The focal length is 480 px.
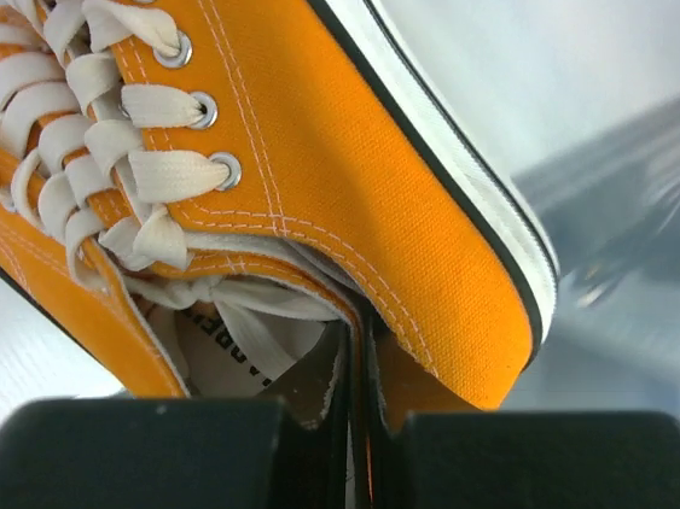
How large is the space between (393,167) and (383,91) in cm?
2.2

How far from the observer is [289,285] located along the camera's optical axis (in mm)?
133

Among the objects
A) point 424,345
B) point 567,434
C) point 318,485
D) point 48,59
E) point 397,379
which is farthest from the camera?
point 48,59

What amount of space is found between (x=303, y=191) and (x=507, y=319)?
0.226ft

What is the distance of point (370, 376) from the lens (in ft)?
0.31

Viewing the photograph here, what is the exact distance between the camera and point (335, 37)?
12.9cm

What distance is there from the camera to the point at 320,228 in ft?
0.42

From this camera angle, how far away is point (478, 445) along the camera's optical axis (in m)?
0.03

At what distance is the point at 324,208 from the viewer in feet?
0.42

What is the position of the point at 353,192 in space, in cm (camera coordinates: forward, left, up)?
(12.6, -0.4, 1.6)

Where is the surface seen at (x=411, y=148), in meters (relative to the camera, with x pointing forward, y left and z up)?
(0.131, -0.020, 0.029)

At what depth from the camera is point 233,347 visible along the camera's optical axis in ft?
0.50

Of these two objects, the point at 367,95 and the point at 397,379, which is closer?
the point at 397,379

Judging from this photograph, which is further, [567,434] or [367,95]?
[367,95]

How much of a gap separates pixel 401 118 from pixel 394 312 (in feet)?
0.18

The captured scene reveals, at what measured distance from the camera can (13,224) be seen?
6.17 inches

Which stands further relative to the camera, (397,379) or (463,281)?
(463,281)

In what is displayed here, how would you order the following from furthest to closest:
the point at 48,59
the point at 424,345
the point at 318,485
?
the point at 48,59 → the point at 424,345 → the point at 318,485

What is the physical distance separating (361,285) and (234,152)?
0.05 metres

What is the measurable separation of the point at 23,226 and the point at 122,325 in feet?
0.15

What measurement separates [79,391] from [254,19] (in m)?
0.22

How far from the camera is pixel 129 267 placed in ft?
0.45

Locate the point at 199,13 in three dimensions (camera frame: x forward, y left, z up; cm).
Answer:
(12.6, 3.7, 6.4)
